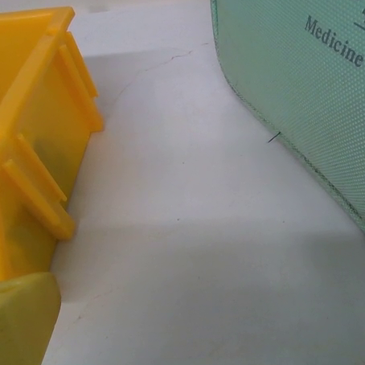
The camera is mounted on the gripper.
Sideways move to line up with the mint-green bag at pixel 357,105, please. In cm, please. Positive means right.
5.9

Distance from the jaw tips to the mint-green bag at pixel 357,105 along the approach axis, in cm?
6.2

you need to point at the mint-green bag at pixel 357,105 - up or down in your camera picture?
up

